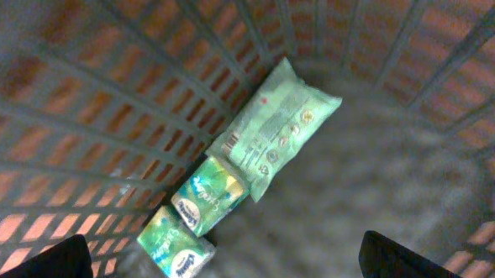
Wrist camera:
Operator: From the wrist camera view, how far is the green packet seen at [180, 252] from the fingertips?
Robot: 21.0 cm.
